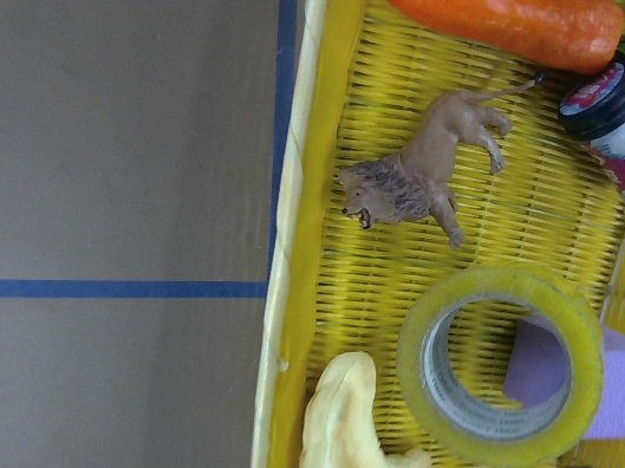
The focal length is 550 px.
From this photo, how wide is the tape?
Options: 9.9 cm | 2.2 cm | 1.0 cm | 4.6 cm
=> 9.9 cm
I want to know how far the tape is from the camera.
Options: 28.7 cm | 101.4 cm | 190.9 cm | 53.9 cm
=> 28.7 cm
